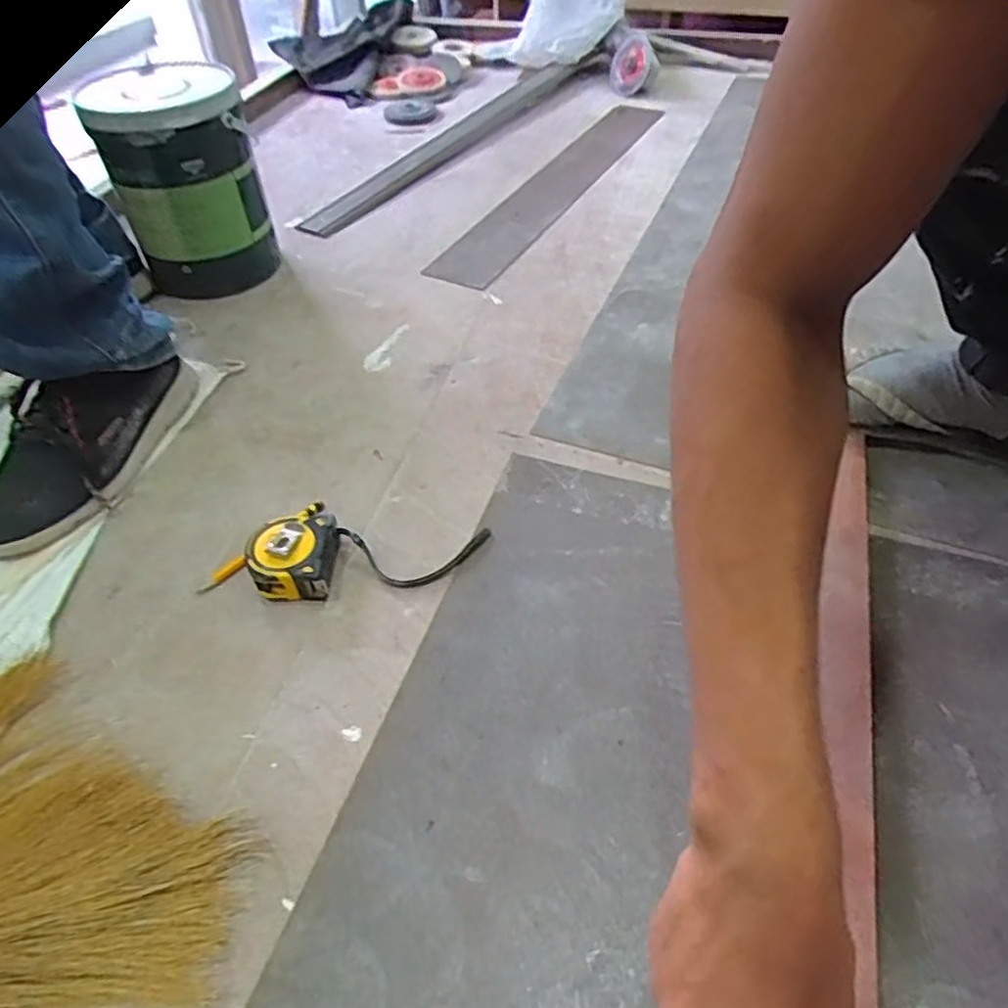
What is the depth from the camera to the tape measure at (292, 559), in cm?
54.6
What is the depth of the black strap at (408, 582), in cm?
56.4
